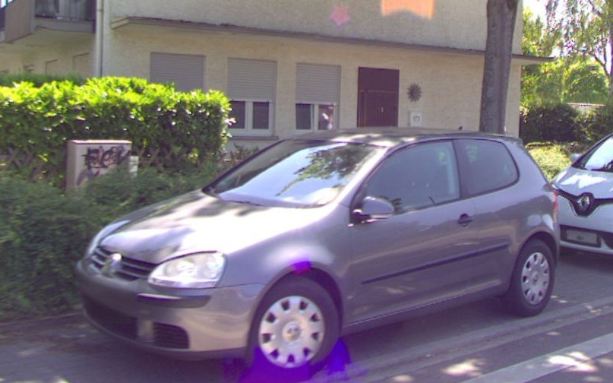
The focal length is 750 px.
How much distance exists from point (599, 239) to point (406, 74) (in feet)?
38.0

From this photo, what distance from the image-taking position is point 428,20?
19528 mm

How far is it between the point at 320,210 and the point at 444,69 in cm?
1598

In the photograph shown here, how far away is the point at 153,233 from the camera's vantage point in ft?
15.7

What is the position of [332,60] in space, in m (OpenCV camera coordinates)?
(0.62, -3.06, 18.09)

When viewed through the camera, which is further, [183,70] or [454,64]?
[454,64]

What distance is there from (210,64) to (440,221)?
470 inches

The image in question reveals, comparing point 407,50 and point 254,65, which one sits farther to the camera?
point 407,50

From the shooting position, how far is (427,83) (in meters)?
19.7

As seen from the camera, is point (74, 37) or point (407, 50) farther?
point (407, 50)

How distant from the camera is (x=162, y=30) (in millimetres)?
15400

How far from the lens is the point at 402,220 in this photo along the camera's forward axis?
5151 millimetres

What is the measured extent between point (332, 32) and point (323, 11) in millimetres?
530

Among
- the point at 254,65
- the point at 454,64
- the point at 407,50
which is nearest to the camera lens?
the point at 254,65

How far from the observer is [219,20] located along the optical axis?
16.5 meters

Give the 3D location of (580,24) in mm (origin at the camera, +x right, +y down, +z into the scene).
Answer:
(9956, -5825, 26934)

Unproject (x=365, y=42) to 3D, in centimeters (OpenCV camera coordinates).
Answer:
(136, -331, 1712)

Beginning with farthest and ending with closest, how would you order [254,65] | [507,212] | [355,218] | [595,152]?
[254,65] → [595,152] → [507,212] → [355,218]

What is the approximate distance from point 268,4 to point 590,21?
14.6 metres

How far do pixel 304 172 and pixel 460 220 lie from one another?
47.6 inches

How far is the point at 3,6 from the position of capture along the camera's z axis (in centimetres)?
1785

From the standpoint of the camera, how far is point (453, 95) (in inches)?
795

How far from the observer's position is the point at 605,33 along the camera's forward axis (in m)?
27.3
